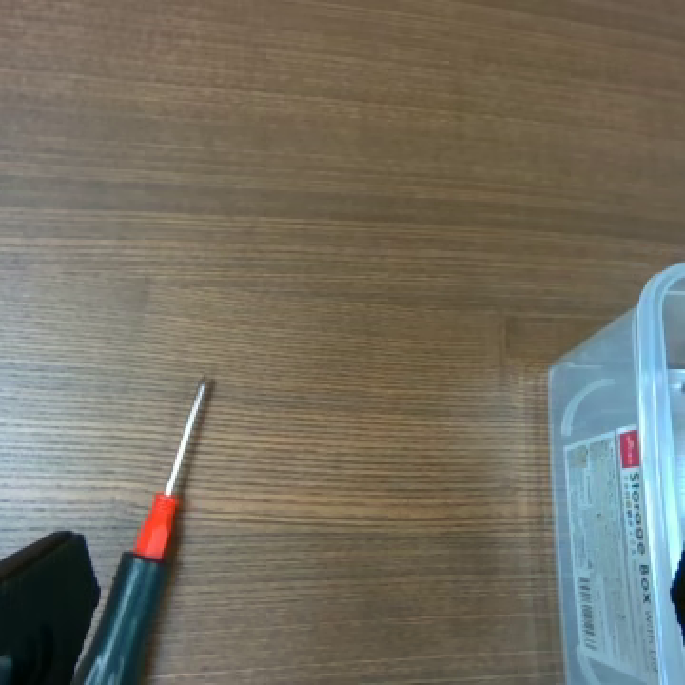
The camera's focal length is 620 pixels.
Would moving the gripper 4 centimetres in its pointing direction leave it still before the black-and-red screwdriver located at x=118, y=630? yes
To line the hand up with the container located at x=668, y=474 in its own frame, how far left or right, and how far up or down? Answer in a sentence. To line the gripper up with the container located at x=668, y=474 in its own frame, it should move 8.7 centimetres to the right and 4.8 centimetres down.
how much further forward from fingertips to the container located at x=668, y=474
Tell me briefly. Looks like 8.2 centimetres.
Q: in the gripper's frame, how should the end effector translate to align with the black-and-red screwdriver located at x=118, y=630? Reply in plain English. 9.6 centimetres to the left and 11.6 centimetres down to line up with the black-and-red screwdriver located at x=118, y=630.
